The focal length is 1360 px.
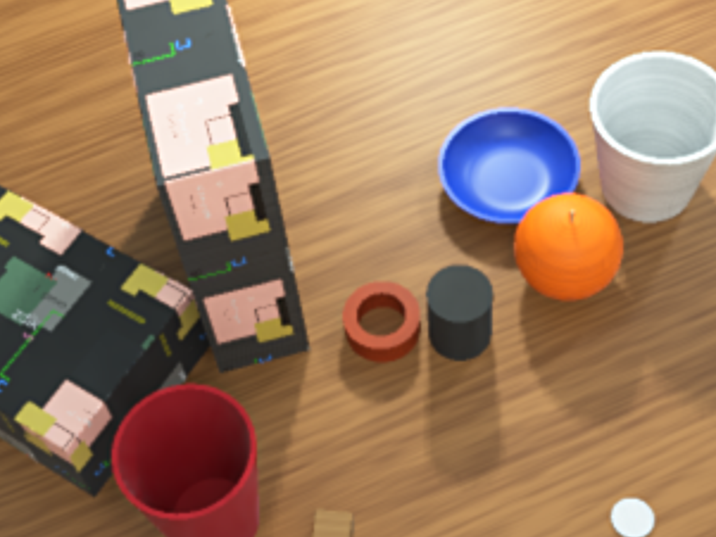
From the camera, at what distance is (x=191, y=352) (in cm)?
86.8

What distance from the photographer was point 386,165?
956 mm

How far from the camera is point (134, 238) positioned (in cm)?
93.8

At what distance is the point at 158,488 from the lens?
801 millimetres

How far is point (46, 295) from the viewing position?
833 mm

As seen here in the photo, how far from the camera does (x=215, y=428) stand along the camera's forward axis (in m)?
0.788

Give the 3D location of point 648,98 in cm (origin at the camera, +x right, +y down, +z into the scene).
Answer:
(19.2, -11.3, 90.9)

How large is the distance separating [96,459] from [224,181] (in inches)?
8.41

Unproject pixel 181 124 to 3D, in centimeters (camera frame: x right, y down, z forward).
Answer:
(-9.3, -7.6, 71.4)

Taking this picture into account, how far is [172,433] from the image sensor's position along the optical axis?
2.584ft

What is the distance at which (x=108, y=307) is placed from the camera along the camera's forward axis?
825 mm

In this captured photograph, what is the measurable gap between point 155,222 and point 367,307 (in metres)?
0.167

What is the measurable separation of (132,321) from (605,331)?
0.986ft

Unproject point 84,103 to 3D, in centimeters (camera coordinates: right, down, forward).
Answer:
(-20.4, -12.3, 100.4)

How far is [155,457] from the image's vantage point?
31.07 inches
